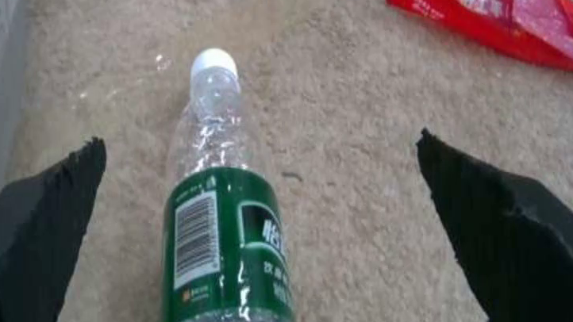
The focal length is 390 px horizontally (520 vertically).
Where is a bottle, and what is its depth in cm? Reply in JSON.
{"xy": [224, 249], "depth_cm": 16.3}
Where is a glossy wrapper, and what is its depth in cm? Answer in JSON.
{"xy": [502, 18], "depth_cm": 36.1}
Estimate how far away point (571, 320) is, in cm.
7.7
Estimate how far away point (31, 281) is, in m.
0.083
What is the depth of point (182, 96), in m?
0.283
